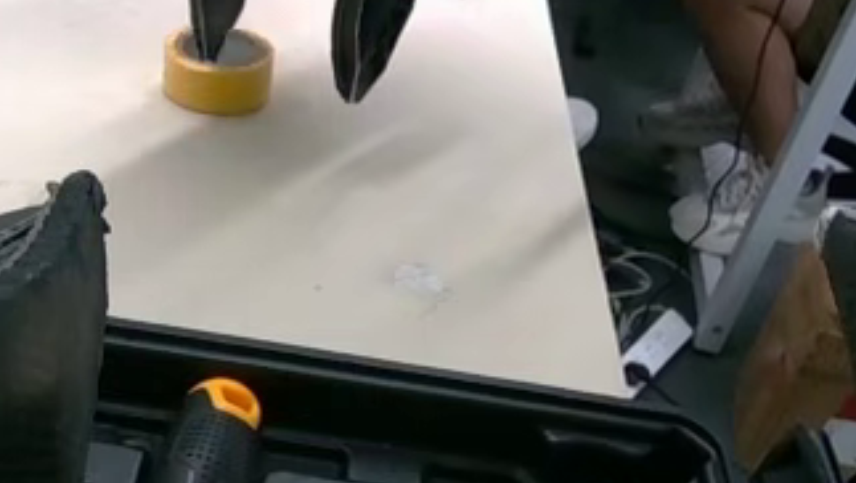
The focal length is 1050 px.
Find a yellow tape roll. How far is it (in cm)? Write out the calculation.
Pixel: (231, 86)
Edges: (165, 72), (271, 72)
Size in pixels = 271 − 165 = 106 px
Physical size ≈ 4.4 cm
Depth = focal length × physical size ÷ size in pixels = 1050 × 4.4 ÷ 106 = 43.6 cm
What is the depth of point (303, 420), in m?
0.267
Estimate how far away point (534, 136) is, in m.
0.468
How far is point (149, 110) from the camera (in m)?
0.434
